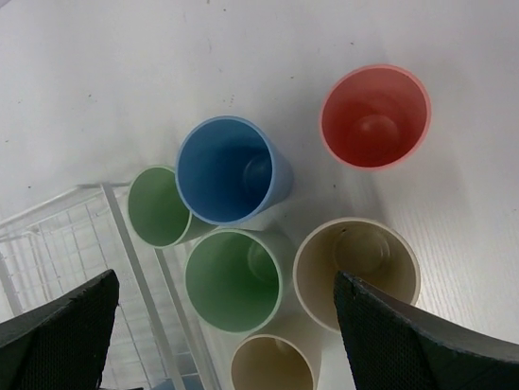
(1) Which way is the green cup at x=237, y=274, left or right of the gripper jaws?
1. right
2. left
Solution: 1
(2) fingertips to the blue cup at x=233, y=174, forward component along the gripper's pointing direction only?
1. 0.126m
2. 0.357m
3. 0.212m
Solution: 3
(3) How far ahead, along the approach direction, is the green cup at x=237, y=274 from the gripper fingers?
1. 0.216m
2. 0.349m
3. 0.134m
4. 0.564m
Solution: 3
